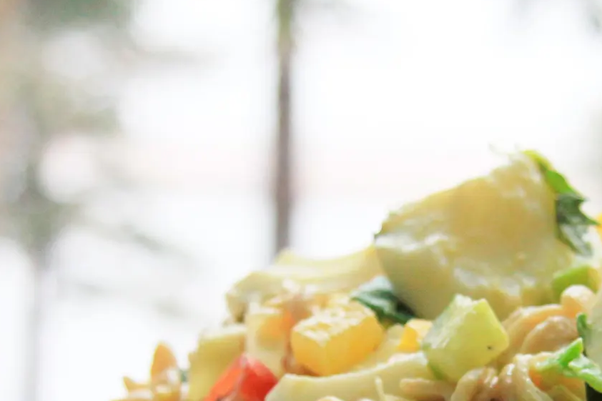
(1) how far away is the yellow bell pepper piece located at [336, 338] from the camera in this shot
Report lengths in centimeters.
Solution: 32.3 cm
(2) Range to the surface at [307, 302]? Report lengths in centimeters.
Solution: 34.6 cm
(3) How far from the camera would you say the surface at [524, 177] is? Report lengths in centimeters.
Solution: 34.1 cm
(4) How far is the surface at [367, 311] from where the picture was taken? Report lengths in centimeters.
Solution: 33.1 cm
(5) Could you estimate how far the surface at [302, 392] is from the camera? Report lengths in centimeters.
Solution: 31.6 cm
